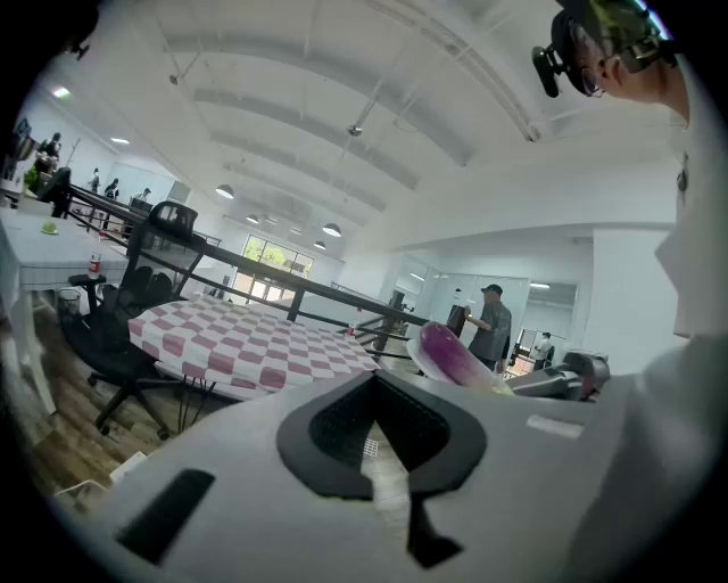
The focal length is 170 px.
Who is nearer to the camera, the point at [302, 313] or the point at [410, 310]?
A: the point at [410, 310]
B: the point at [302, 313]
B
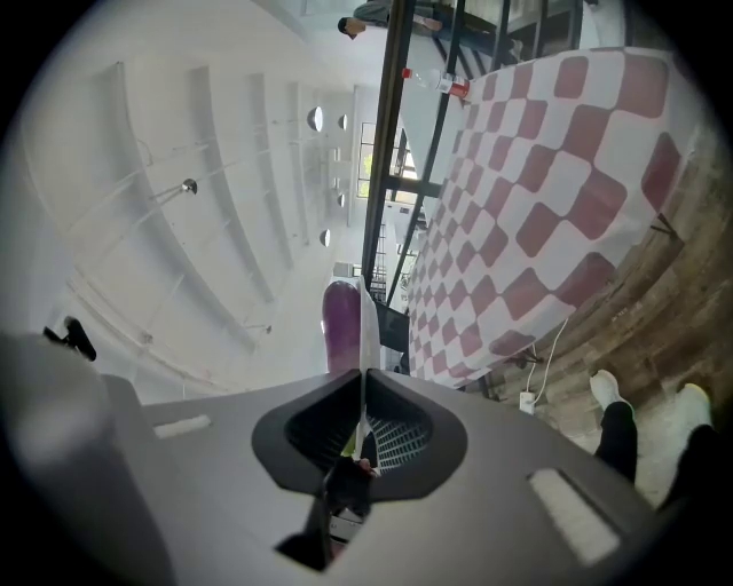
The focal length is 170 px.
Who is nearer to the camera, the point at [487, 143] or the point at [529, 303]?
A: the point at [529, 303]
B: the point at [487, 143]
A
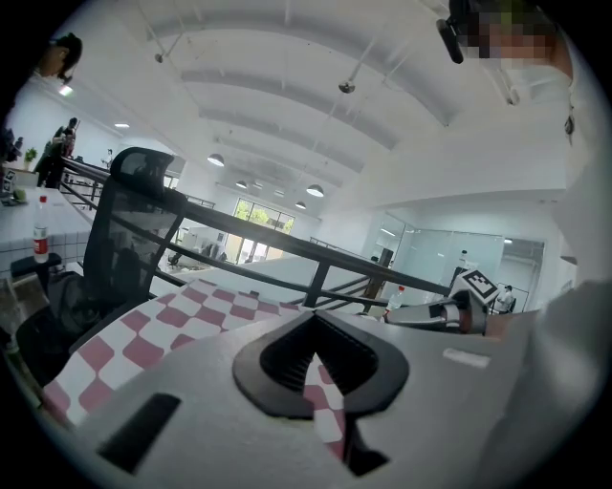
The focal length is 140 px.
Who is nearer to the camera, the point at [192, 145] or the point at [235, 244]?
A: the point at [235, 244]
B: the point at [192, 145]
B
